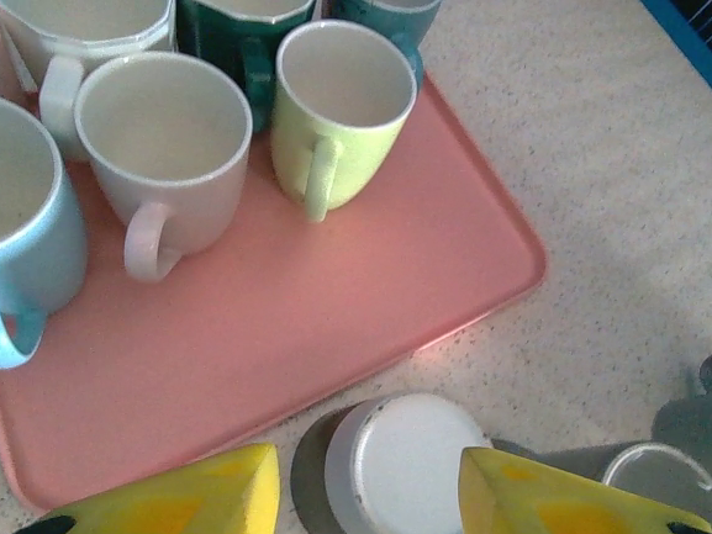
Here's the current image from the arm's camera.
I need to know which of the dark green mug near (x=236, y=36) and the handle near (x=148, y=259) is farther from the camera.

the dark green mug

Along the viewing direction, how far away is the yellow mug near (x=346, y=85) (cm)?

around 29.4 centimeters

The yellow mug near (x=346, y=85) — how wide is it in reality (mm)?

around 73 millimeters

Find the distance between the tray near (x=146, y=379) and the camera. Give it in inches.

around 10.9 inches

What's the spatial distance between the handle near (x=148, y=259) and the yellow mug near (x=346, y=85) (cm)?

around 16.1 centimeters

